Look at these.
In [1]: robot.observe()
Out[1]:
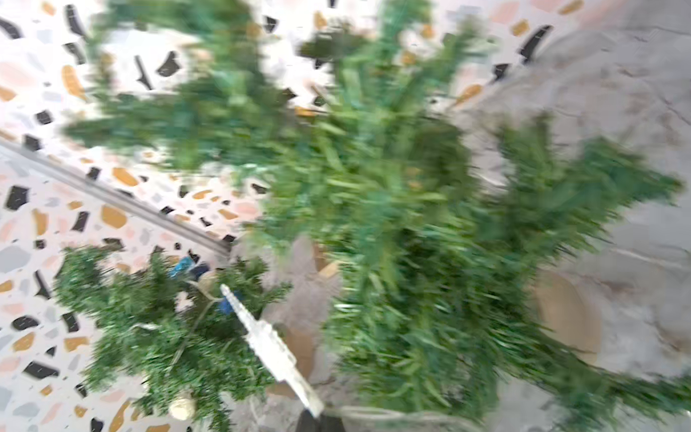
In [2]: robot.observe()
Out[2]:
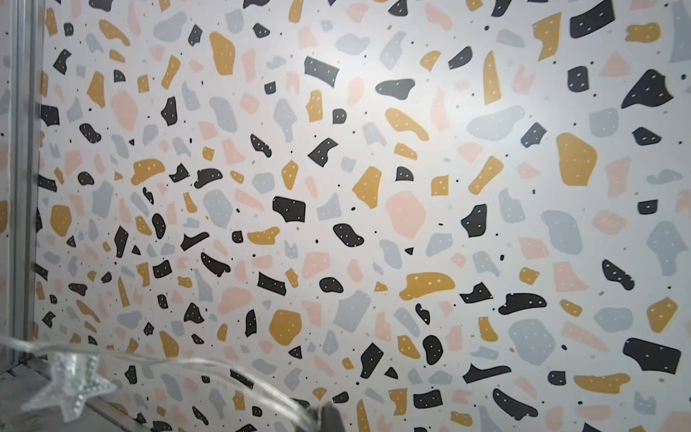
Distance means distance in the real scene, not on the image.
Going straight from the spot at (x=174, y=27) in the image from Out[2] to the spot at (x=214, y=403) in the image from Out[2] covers 616 mm.
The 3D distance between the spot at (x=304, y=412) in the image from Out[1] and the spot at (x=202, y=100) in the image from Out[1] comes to 102 mm.
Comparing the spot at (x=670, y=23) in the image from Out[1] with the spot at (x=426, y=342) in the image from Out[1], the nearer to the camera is the spot at (x=426, y=342) in the image from Out[1].
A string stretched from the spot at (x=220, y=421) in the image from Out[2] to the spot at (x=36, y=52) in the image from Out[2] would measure 711 mm.
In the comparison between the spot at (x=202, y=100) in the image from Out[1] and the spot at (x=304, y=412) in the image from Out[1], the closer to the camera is the spot at (x=304, y=412) in the image from Out[1].
